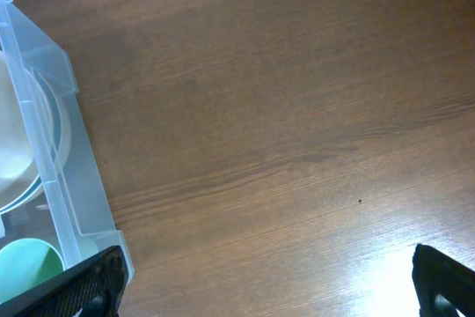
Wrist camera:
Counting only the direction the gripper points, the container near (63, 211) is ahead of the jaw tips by 15 cm.
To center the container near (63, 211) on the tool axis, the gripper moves 19 cm to the left and 9 cm down.
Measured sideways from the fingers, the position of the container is 19 cm to the left.
